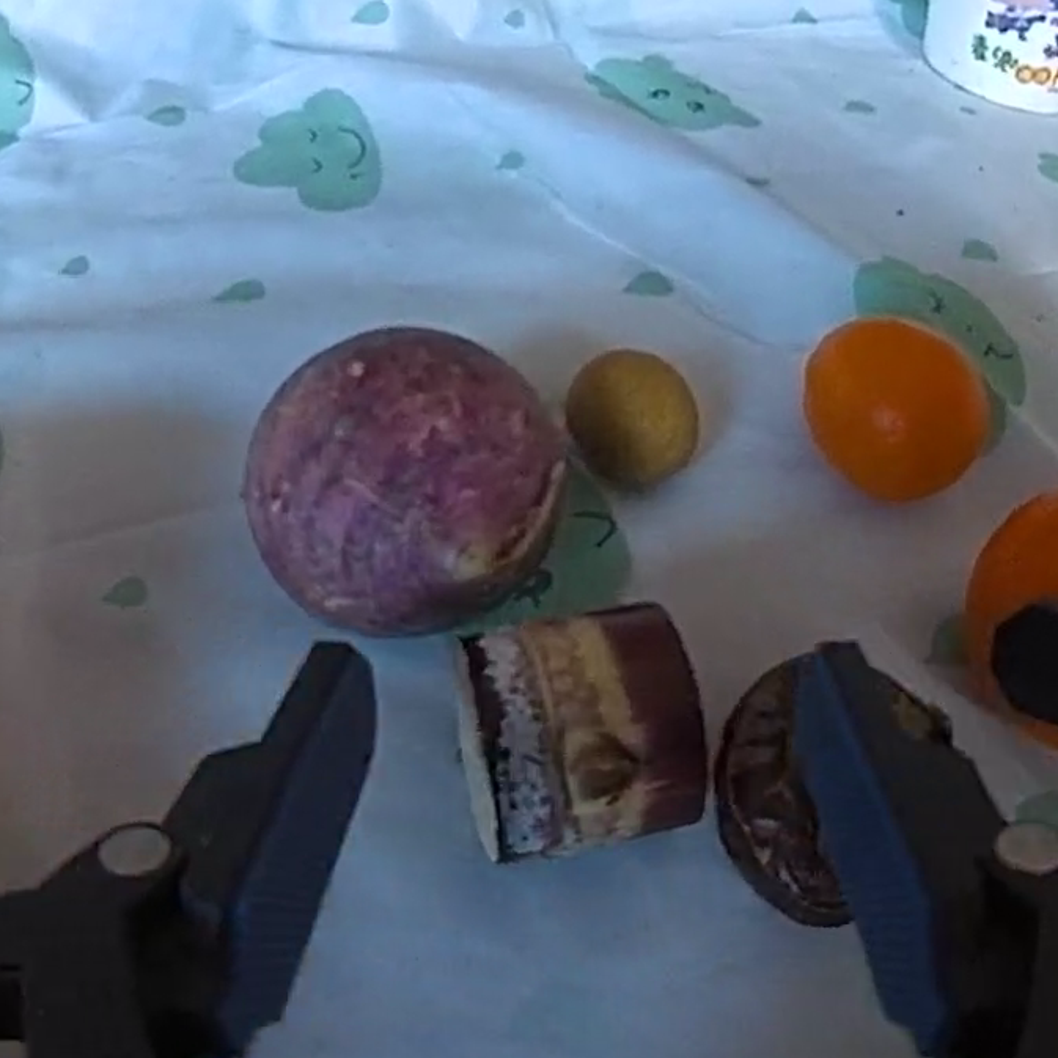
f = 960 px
Q1. Cropping steadily from the left border, which object starts losing pixels first: the small orange located at column 896, row 400 or the brown layered cylindrical chunk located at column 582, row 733?
A1. The brown layered cylindrical chunk.

Q2. If this photo were mirrored horizontally, which would appear on the right, the small orange located at column 896, row 400 or the brown layered cylindrical chunk?
A2. The brown layered cylindrical chunk.

Q3. Does `assert z(the small orange located at column 896, row 400) <= z(the brown layered cylindrical chunk)` pass, with z the distance along the camera's optical axis?
A3. No.

